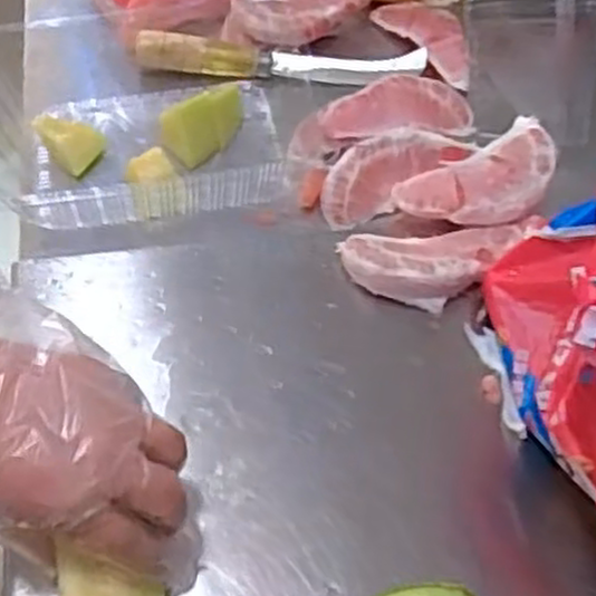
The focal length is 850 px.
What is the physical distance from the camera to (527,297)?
0.482 metres

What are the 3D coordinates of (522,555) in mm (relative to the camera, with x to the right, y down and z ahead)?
(112, 129, 436)

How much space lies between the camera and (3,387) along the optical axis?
0.331 m

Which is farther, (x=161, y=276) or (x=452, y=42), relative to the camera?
(x=452, y=42)

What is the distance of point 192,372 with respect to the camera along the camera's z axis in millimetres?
473

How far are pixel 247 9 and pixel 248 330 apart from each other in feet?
0.829

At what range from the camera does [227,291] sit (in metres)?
0.505

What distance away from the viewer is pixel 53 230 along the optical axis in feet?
1.709

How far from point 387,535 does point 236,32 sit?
379mm

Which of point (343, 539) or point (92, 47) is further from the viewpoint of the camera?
point (92, 47)

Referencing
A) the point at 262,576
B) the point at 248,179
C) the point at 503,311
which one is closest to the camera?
the point at 262,576

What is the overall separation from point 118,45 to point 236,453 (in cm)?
32.5

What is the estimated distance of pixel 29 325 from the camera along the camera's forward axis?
0.353 meters

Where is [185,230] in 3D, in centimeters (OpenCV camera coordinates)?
(-7.1, -4.3, 53.1)

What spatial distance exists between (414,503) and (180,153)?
10.53 inches

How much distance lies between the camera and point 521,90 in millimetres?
629

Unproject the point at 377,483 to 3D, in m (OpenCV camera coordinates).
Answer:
(0.041, 0.096, 0.443)

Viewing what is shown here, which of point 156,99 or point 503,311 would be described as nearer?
point 503,311

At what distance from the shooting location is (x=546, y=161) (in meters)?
0.538

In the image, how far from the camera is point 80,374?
35.0 centimetres

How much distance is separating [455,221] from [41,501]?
30.8cm

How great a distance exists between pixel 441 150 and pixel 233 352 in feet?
0.612

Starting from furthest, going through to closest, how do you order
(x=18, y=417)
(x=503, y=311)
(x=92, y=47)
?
1. (x=92, y=47)
2. (x=503, y=311)
3. (x=18, y=417)
